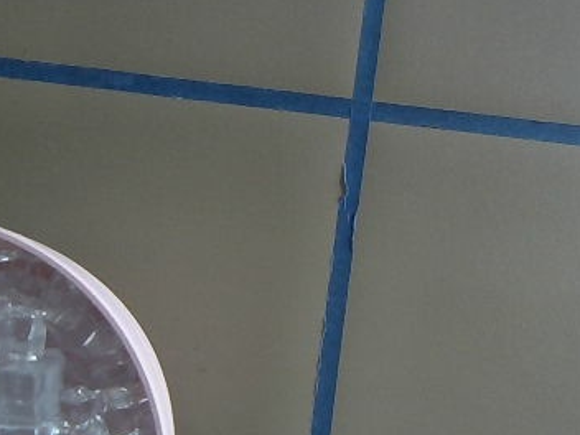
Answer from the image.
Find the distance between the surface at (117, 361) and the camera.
346 mm

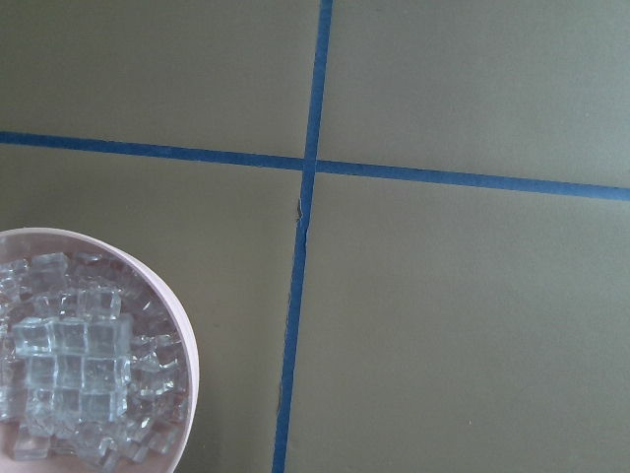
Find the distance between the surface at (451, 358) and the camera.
372 mm

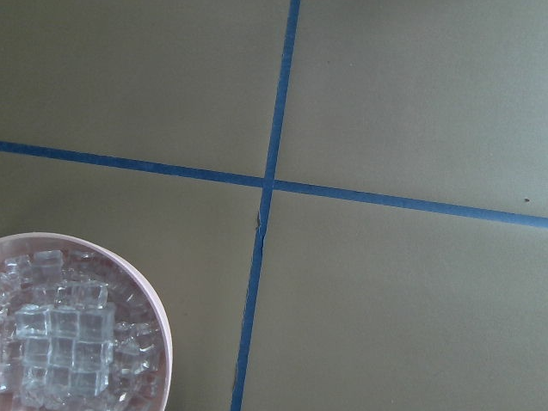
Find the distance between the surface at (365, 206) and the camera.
402 mm

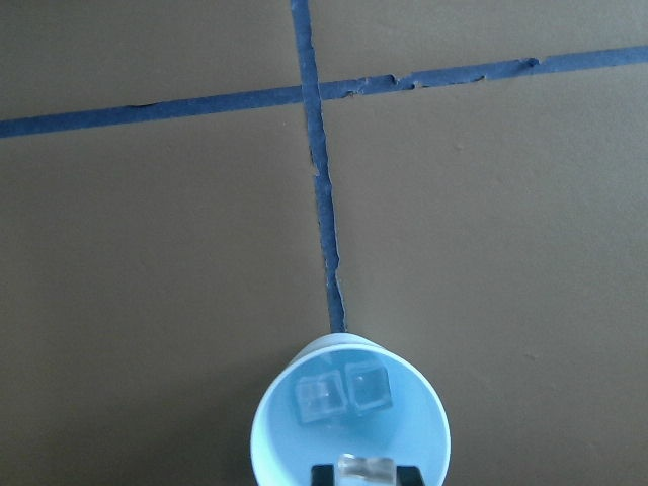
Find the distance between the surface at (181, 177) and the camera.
264 mm

